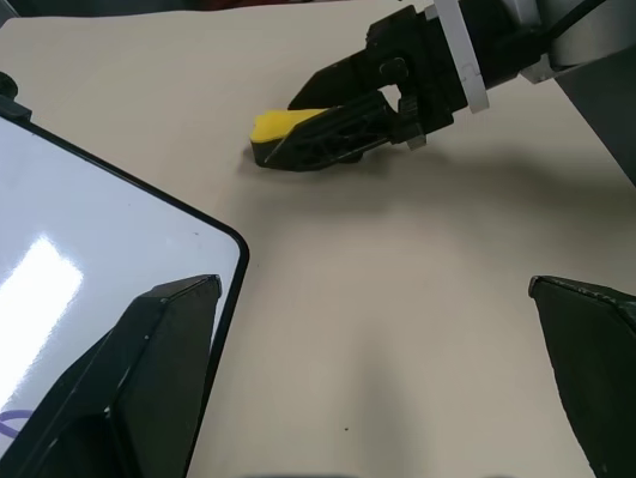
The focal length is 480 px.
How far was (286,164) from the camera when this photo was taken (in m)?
0.258

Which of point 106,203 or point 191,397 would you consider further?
point 106,203

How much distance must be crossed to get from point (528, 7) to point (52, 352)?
9.58 inches

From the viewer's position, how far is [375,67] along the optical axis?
247 mm

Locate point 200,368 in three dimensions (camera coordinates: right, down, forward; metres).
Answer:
(-0.022, 0.025, 0.090)

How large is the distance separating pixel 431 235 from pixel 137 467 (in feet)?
0.637

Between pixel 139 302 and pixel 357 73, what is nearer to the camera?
pixel 139 302

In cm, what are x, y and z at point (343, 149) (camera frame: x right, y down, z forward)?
(1.3, -4.7, 24.7)

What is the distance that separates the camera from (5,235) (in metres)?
0.162

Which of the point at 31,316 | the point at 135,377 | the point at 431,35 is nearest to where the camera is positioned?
the point at 135,377

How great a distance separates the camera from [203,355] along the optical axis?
0.302 ft

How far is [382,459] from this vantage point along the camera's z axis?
6.52 inches

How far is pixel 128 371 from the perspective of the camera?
63mm

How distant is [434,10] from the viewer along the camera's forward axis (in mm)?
229

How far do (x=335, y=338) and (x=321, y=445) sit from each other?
44 mm

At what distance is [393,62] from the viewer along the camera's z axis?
0.237m

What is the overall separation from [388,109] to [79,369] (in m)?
0.200

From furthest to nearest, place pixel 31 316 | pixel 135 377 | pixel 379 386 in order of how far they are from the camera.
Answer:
pixel 379 386
pixel 31 316
pixel 135 377

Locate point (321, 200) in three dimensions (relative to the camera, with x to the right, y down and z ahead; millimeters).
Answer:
(2, -21, 261)

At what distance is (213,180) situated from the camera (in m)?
0.276

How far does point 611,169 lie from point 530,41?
0.329 feet

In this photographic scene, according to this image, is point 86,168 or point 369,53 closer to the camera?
point 86,168
